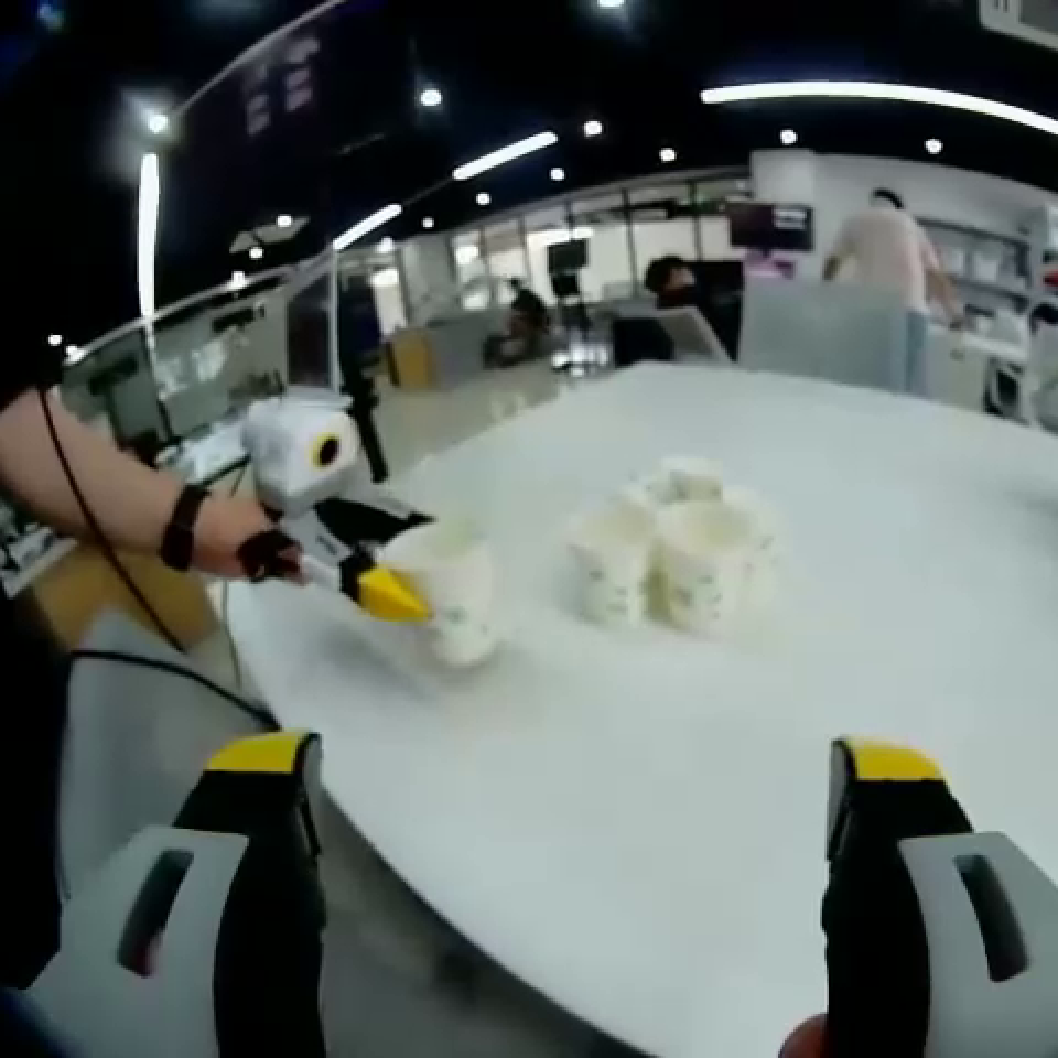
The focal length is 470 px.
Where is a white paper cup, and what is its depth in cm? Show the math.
Position in the image: (441, 560)
Edge pixels: (419, 528), (489, 653)
Size in pixels = sqrt((489 - 419)^2 + (653 - 528)^2) = 143 px
Physical size ≈ 10.1 cm
Distance from the camera = focal length * physical size / size in pixels = 470 * 10.1 / 143 = 33.2 cm
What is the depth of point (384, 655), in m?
0.38
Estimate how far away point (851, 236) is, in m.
1.64
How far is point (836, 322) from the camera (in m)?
0.92
